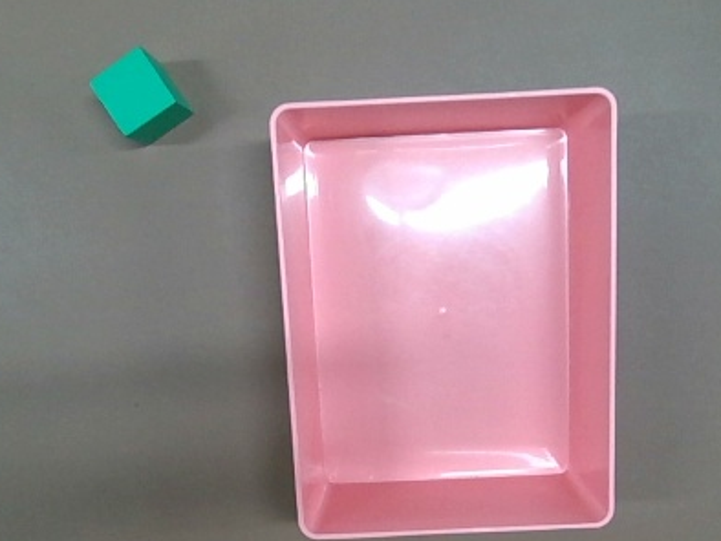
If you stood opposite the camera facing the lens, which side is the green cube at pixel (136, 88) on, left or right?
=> right
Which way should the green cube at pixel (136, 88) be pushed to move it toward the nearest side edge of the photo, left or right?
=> left
